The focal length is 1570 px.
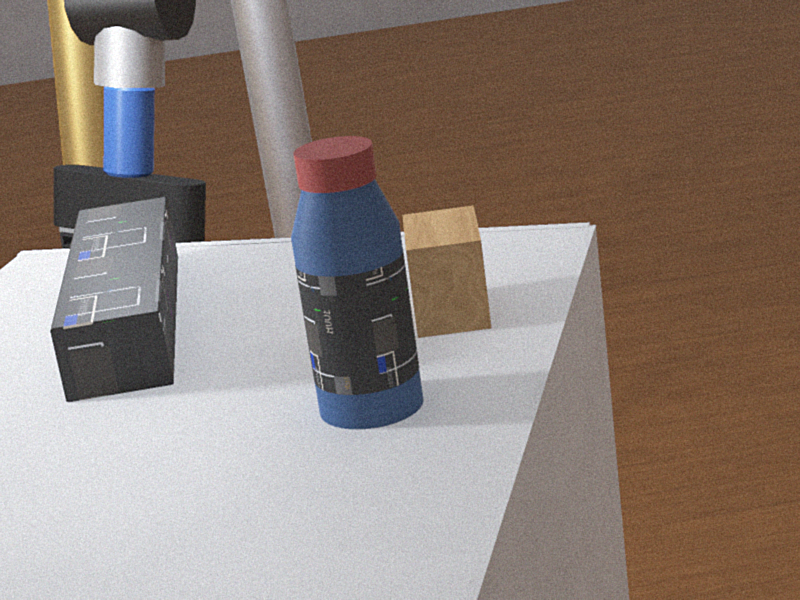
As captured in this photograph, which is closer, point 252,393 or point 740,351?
point 252,393

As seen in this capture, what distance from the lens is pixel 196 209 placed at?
124.6 centimetres

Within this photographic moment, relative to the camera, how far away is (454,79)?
3.58 meters

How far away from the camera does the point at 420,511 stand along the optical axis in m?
0.54

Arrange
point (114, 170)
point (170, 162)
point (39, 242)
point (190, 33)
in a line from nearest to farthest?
1. point (114, 170)
2. point (39, 242)
3. point (170, 162)
4. point (190, 33)

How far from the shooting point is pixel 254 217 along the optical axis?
110.23 inches

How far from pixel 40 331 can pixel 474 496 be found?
0.971ft

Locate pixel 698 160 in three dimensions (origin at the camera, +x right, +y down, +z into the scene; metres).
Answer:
(0.528, -0.247, 2.772)

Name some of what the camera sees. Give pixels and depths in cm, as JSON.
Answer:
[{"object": "bottle", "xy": [353, 288], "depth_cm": 58.9}, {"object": "box", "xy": [118, 302], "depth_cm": 68.0}]

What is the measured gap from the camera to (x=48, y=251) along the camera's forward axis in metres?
0.88

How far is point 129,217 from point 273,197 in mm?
840

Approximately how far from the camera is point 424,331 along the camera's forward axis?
689 millimetres

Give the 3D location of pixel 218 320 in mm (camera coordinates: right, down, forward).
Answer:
(-86, 10, 742)

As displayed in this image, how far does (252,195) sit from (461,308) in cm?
227.3

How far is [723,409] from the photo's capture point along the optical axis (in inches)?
72.93

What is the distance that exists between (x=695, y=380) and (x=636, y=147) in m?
1.03

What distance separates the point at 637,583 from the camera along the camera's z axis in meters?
1.53

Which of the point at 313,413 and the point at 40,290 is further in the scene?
the point at 40,290
